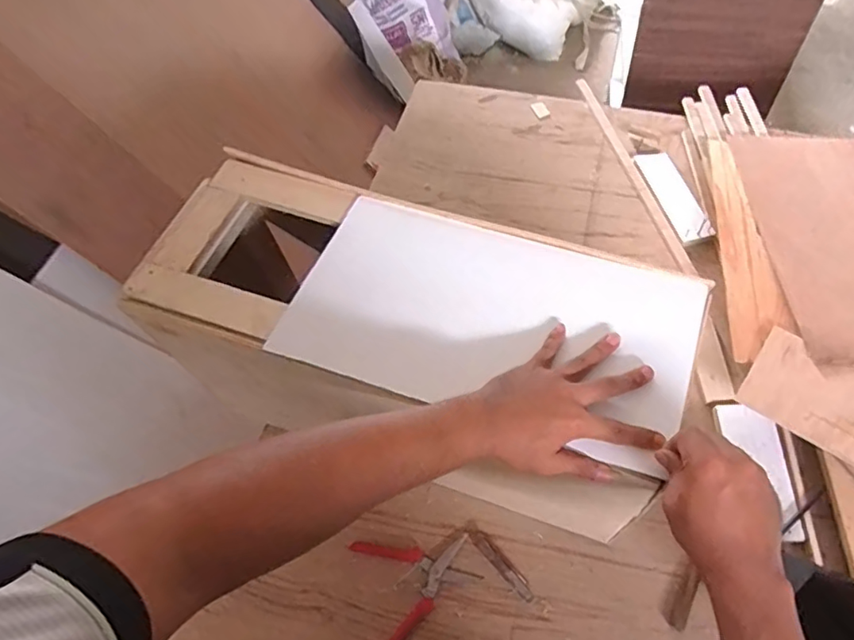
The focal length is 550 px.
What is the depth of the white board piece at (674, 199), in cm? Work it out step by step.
Opposite edges: (647, 153), (701, 241)
Actual size ≈ 19.4 cm
Size in pixels = √((701 − 647)² + (241 − 153)²) = 103 px
Depth = focal length × actual size ÷ size in pixels = 550 × 19.4 ÷ 103 = 103.6 cm
